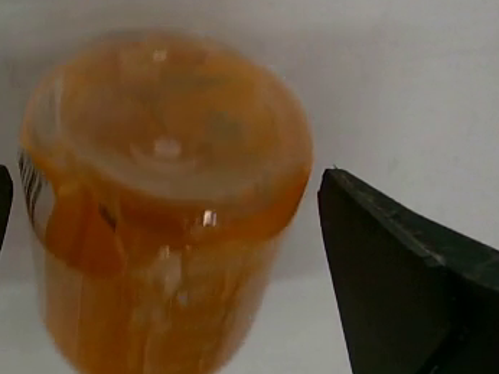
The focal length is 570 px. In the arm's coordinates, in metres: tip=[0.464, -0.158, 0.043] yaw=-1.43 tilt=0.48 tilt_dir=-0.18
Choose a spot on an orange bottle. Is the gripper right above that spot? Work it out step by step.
Orange bottle: pixel (146, 280)
Going straight down, the gripper lands at: (162, 180)
Offset right in the image ≈ -0.007 m
Offset up in the image ≈ -0.008 m
Image right, in the arm's axes = (cos(yaw), sin(yaw)) = (cos(-1.43), sin(-1.43)) = (0.140, -0.990)
Image up, in the arm's axes = (-sin(yaw), cos(yaw)) = (0.990, 0.140)
Move = offset right × image right + offset up × image up = -0.007 × (0.140, -0.990) + (-0.008) × (0.990, 0.140) = (-0.009, 0.006) m
New position = tip + move = (0.464, -0.158) + (-0.009, 0.006) = (0.455, -0.152) m
Length of the move = √((-0.009)² + 0.006²) = 0.011 m
Lined up (within 0.02 m)? 0.011 < 0.02, so yes
